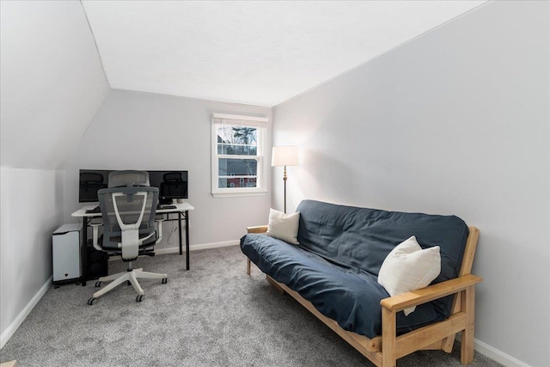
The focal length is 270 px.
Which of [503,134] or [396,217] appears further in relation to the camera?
[396,217]

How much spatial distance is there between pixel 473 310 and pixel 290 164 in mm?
2391

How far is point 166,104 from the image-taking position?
12.7 ft

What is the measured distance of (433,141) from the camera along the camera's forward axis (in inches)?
83.7

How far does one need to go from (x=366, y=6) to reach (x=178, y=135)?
118 inches

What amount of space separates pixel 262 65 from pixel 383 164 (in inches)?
61.8

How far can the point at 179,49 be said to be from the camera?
245cm

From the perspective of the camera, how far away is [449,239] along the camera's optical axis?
5.81 ft

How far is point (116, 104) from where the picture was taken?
3.61 m

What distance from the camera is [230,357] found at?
1.77 metres

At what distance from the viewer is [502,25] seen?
5.62ft

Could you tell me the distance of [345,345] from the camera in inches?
74.7

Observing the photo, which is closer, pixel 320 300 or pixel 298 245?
pixel 320 300

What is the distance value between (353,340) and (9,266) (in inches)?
97.7

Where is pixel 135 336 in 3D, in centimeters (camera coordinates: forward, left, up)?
(200, 102, -112)

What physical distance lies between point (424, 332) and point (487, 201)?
0.95 metres

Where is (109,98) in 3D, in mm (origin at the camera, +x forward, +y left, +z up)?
(3562, 2160, 1111)

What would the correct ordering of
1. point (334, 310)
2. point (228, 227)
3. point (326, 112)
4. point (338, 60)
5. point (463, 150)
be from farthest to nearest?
point (228, 227) > point (326, 112) > point (338, 60) > point (463, 150) > point (334, 310)

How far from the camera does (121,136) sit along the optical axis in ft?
12.0

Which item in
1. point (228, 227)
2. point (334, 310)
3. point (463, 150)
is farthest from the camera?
point (228, 227)

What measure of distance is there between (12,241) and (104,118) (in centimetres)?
196

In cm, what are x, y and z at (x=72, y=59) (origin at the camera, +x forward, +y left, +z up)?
(208, 155, 95)
